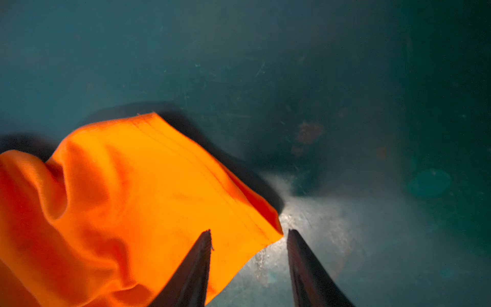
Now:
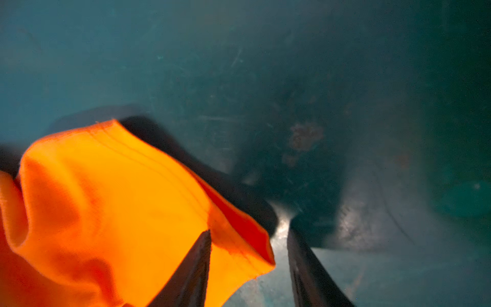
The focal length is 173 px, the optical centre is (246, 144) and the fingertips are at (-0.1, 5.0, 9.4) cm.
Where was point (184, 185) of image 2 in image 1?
[209, 170]
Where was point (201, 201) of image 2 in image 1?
[223, 183]
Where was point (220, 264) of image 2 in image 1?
[236, 236]
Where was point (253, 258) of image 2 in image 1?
[266, 229]
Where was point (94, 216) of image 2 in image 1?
[122, 196]
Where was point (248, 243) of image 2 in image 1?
[261, 217]
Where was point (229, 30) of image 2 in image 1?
[255, 48]
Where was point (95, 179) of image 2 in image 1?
[129, 163]
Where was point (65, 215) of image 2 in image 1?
[97, 194]
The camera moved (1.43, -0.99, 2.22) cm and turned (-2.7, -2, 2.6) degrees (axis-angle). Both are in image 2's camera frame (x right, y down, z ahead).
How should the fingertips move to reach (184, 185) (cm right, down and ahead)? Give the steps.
Match in image 1: (209, 170)
Lens distortion: small
With the camera's turn undone = (209, 170) rotated by (2.7, 2, -2.6) degrees = (216, 163)
Parallax in x = 216 − 184 = 32 px
Pixels from centre = 216 − 246 = -30 px
Depth = (focal length × move right − pixels from centre × move ahead) / parallax = (173 × 1.43 − (-30) × 2.22) / 32 = (247.39 − (-66.6)) / 32 = 313.99 / 32 = 9.8 cm
Right of the camera = (x − centre x) × depth / focal length = (184 − 246) × 9.8 / 173 = -3.5 cm
Down from the camera = (y − centre y) × depth / focal length = (185 − 144) × 9.8 / 173 = 2.3 cm
Offset = (right, down, depth) − fingertips = (-3.5, 2.3, 9.8) − (-0.1, 5.0, 9.4) = (-3.4, -2.7, 0.4) cm
If I closed now, would that point be between the fingertips? no
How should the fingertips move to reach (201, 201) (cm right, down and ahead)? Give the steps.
Match in image 1: (223, 183)
Lens distortion: small
With the camera's turn undone = (223, 183) rotated by (2.7, 2, -2.6) degrees = (231, 175)
Parallax in x = 231 − 201 = 30 px
Pixels from centre = 231 − 246 = -15 px
Depth = (focal length × move right − pixels from centre × move ahead) / parallax = (173 × 1.43 − (-15) × 2.22) / 30 = (247.39 − (-33.3)) / 30 = 280.69 / 30 = 9.4 cm
Right of the camera ≈ -2.4 cm
Down from the camera ≈ 2.9 cm
Offset = (right, down, depth) − fingertips = (-2.4, 2.9, 9.4) − (-0.1, 5.0, 9.4) = (-2.3, -2.1, 0.0) cm
If I closed now, would that point be between the fingertips? no
